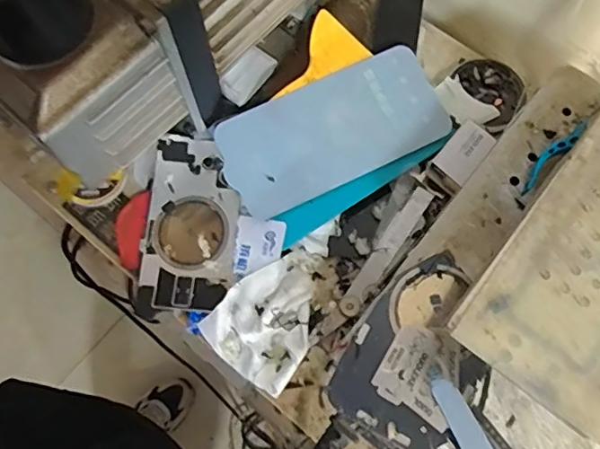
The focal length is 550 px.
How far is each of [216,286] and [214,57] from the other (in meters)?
0.151

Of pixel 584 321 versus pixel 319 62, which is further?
pixel 319 62

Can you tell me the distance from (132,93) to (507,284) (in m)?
0.222

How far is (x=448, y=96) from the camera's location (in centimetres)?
41.4

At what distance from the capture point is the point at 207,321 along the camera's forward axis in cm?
37.0

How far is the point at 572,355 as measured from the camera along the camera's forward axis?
23.7cm

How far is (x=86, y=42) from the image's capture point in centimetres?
28.1

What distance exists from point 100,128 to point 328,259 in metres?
0.172

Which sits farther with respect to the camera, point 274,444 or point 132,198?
point 274,444

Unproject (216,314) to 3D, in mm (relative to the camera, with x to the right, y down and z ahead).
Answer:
(-56, 61, 369)

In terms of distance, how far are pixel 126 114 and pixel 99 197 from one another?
0.356 feet

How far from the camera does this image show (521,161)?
0.326 m

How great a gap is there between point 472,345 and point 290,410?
0.520 ft

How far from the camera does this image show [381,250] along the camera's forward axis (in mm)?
374

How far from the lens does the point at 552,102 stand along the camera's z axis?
13.32 inches

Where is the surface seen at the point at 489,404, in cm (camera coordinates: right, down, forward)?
(9.7, 9.2, 28.0)

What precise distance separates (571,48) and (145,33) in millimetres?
343

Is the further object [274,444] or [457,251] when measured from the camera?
[274,444]

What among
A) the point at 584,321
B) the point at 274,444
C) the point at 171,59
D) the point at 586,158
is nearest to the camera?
the point at 584,321

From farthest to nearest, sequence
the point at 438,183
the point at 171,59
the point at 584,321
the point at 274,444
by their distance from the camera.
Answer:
the point at 274,444
the point at 438,183
the point at 171,59
the point at 584,321

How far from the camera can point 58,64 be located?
0.277 m

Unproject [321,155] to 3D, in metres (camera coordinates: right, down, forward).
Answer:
(0.015, -0.049, 0.389)

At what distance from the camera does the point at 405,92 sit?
0.403 m
